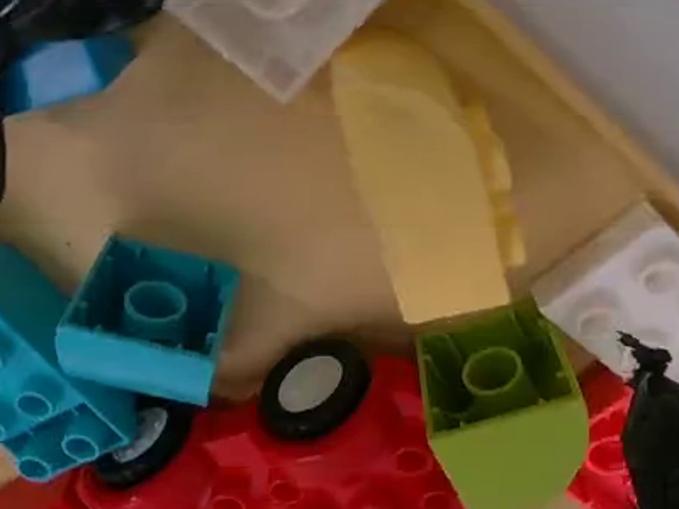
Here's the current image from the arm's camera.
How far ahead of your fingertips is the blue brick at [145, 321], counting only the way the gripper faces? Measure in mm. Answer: 41 mm.
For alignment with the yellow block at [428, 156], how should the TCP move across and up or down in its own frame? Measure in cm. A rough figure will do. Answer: Right by 2 cm; up by 3 cm.
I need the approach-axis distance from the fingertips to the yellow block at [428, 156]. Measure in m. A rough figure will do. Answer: 0.03 m.
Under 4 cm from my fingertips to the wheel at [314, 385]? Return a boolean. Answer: False
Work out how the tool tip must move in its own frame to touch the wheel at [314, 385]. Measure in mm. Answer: Right by 3 mm; down by 39 mm; forward by 46 mm.
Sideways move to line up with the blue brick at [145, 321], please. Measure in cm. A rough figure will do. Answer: Left by 3 cm.
